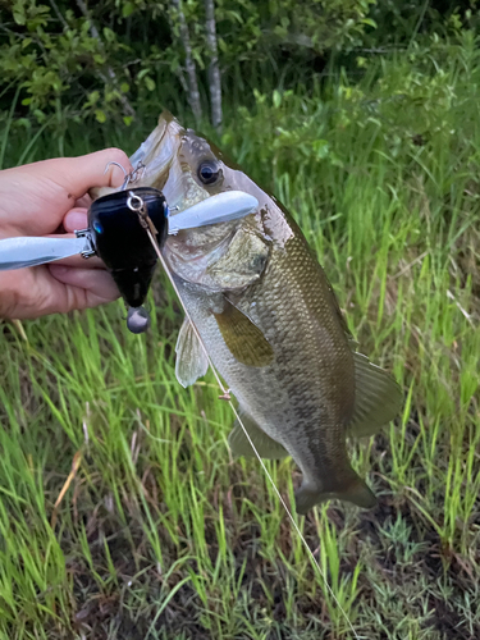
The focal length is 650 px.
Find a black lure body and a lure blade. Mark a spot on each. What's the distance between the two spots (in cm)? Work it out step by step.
Black lure body: at (129, 245), depth ≈ 36.0 cm
Lure blade: at (214, 211), depth ≈ 38.1 cm
Gap in the image plane ≈ 5.1 cm
Depth gap = 38.1 - 36.0 = 2.1 cm
Total distance = √(gap in the image plane² + depth gap²) = √(5.1² + 2.1²) = 5.5 cm
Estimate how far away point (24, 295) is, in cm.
54.0
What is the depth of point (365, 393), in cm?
51.9
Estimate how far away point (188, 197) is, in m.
0.451
